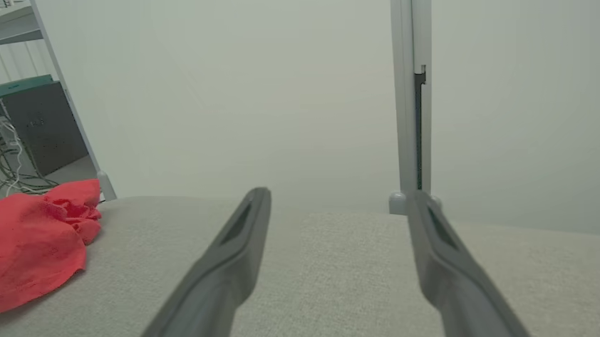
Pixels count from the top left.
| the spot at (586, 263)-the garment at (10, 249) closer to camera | the spot at (586, 263) |
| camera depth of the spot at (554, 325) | 9.0 inches |
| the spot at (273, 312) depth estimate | 11.5 inches |
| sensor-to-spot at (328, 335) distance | 10.2 inches |
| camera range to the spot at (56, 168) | 88.0 inches |
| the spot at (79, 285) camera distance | 15.4 inches |
